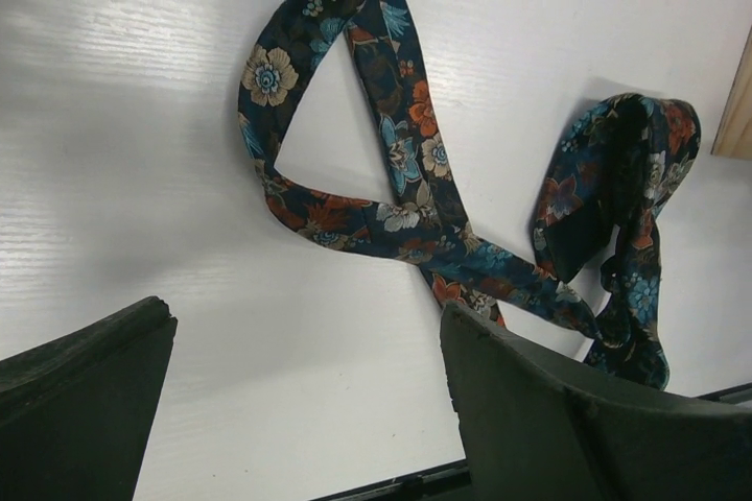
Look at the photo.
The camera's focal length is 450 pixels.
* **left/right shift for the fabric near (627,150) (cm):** right 18.6
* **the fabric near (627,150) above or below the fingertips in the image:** above
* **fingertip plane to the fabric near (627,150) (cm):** 13.6
